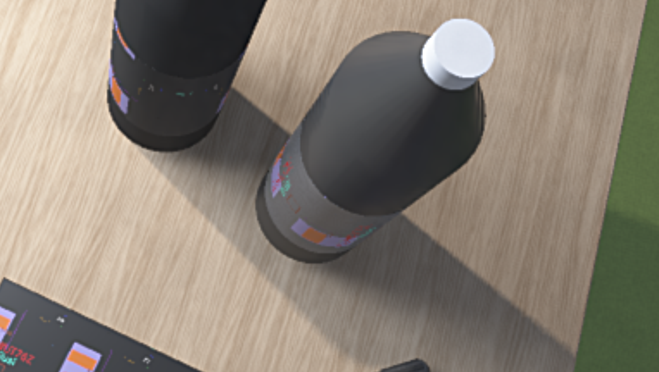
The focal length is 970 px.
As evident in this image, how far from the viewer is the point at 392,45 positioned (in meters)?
0.506

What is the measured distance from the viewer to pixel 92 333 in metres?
0.663

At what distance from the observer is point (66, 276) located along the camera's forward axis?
69.0cm

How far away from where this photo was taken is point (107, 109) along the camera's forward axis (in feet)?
2.396

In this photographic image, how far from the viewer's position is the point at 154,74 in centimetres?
59.1

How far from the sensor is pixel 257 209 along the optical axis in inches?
28.74
